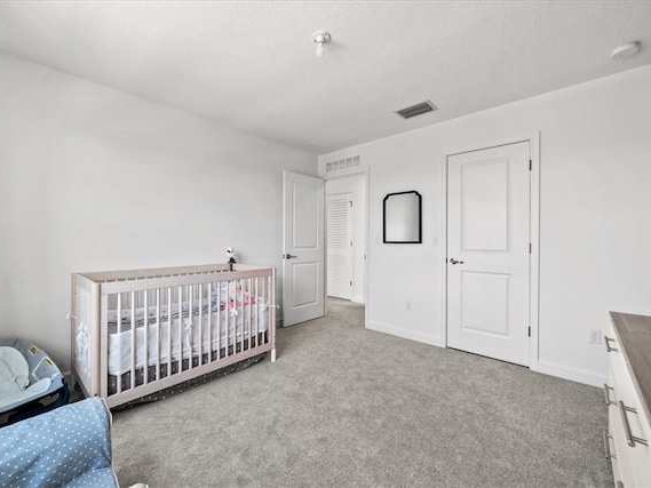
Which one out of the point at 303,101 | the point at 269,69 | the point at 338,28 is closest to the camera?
the point at 338,28

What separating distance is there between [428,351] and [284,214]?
2.20 m

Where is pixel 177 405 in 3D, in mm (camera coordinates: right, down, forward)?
(-963, 1052, 1898)

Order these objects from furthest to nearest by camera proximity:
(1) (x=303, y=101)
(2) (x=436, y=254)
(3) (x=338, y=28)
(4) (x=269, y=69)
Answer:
(2) (x=436, y=254)
(1) (x=303, y=101)
(4) (x=269, y=69)
(3) (x=338, y=28)

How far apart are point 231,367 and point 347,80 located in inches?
94.8

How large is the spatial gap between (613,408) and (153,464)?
2.09 m

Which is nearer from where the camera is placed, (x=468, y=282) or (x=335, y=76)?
(x=335, y=76)

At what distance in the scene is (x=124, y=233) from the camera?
2.39m

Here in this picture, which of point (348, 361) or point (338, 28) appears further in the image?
point (348, 361)

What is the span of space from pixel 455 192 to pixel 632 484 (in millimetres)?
2387

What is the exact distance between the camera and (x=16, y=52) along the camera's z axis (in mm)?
1862

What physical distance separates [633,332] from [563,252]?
1407 mm

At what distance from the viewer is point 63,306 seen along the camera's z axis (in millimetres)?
2112

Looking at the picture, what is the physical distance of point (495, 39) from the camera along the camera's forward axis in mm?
1727

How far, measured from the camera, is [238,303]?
94.1 inches

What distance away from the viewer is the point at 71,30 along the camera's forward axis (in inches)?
65.3

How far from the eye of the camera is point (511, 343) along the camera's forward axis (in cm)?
256

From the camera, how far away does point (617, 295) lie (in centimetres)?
211

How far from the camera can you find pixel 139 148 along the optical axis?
2468 millimetres

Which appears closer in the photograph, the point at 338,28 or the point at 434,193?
the point at 338,28

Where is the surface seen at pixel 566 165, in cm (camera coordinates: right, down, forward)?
(186, -61, 229)

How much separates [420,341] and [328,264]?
109 inches

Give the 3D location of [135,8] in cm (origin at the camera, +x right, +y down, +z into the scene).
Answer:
(-98, -121, 149)
